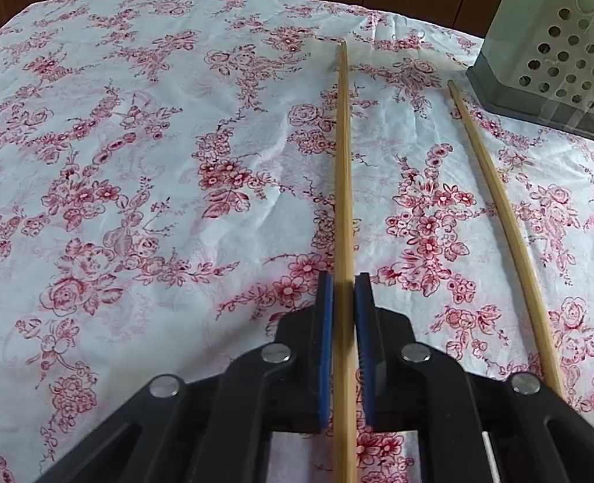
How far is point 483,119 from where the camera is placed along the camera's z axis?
20.3 centimetres

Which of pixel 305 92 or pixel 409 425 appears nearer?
pixel 409 425

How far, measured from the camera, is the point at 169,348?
0.377 feet

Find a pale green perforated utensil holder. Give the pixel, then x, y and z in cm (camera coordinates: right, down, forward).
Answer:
(575, 52), at (17.8, -11.9, 15.4)

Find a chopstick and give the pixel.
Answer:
(344, 180)

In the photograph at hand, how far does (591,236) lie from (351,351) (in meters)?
0.161

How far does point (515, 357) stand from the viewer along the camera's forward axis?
0.120 m

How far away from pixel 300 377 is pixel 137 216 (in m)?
0.102

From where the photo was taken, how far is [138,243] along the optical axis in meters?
0.134

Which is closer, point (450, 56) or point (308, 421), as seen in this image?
point (308, 421)

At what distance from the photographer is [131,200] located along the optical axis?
144mm

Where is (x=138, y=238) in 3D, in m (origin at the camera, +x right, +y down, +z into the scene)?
(-0.064, 0.000, 0.135)

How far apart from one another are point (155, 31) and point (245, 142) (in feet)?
0.489

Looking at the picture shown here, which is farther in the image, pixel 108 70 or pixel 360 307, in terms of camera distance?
pixel 108 70

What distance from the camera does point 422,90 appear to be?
0.209 metres

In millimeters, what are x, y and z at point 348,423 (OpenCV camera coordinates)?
(15, 60, 106)

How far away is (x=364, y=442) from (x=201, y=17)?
0.296 meters

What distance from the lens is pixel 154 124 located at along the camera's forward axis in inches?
6.68

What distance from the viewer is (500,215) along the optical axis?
0.517 ft
